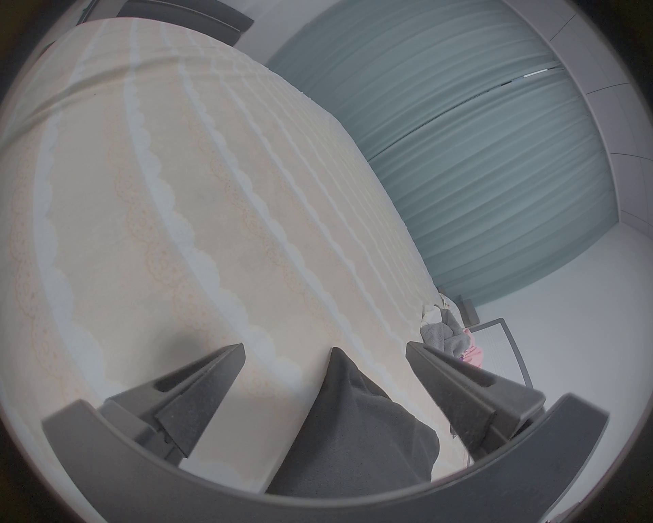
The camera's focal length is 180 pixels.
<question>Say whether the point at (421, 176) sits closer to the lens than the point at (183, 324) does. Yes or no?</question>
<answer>no</answer>
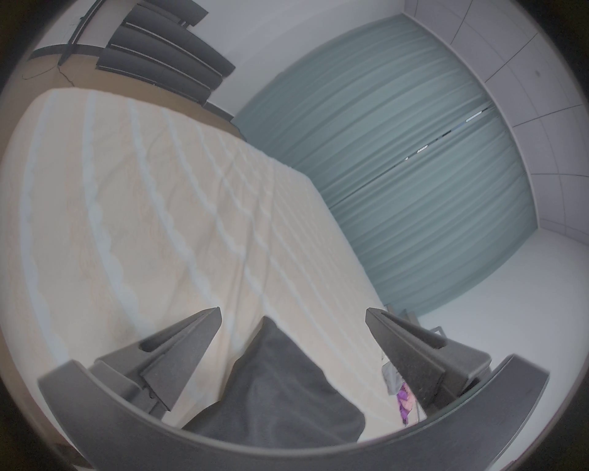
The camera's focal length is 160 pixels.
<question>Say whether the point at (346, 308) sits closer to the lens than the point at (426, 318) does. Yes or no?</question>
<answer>yes</answer>
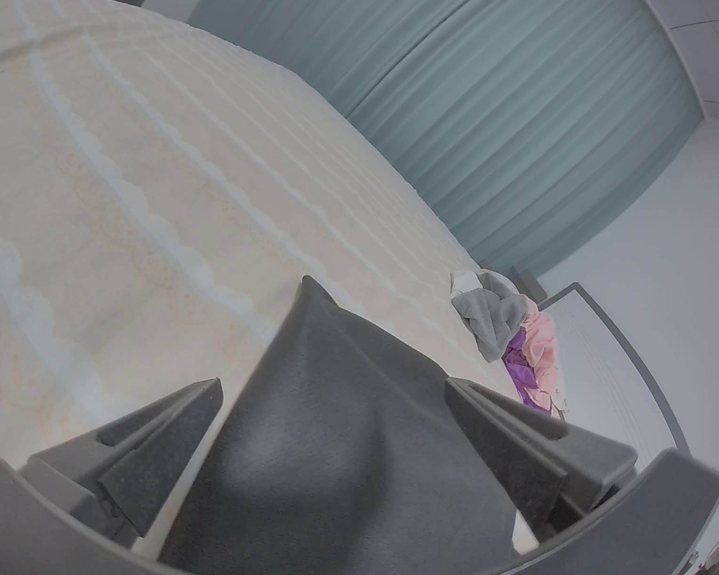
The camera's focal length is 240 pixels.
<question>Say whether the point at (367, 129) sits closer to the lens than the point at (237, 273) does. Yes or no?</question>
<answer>no</answer>
